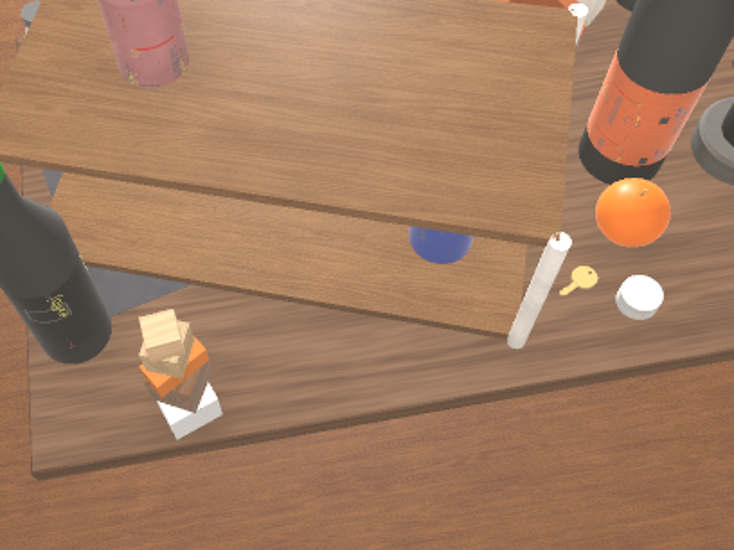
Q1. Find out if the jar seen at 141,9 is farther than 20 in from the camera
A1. yes

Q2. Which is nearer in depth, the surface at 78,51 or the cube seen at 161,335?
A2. the cube seen at 161,335

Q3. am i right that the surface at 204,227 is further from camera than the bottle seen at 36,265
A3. yes

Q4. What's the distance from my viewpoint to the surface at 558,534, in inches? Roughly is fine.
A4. 58 in

